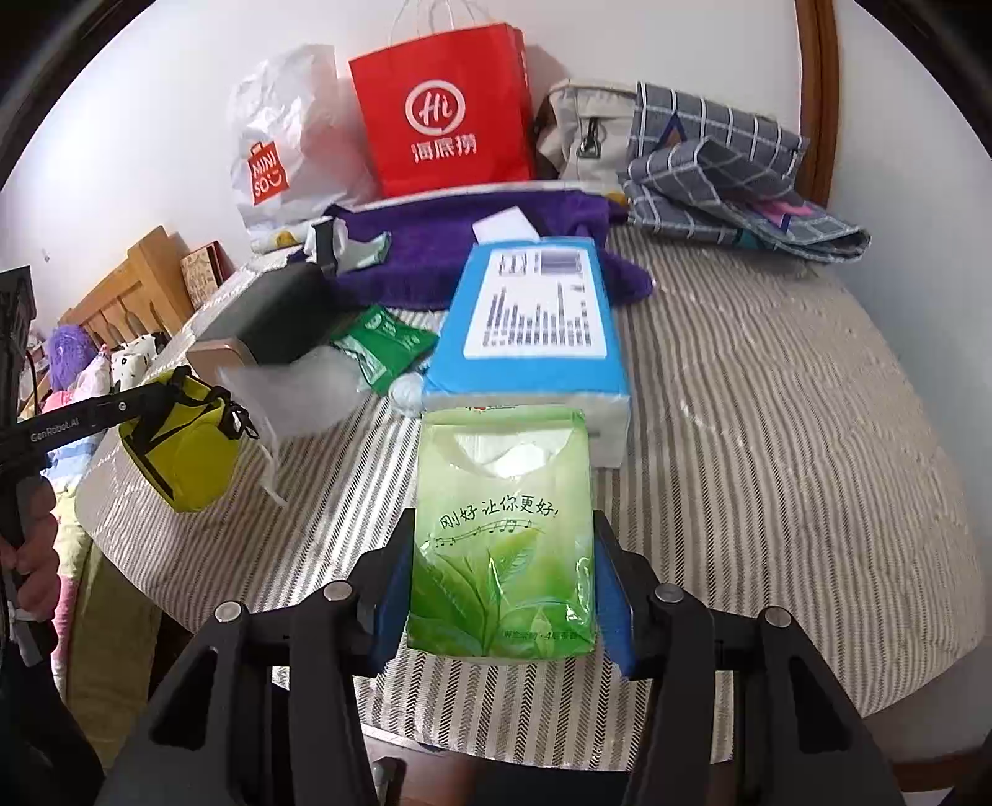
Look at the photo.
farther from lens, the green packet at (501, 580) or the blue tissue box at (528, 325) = blue tissue box
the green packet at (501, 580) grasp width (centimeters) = 4.9
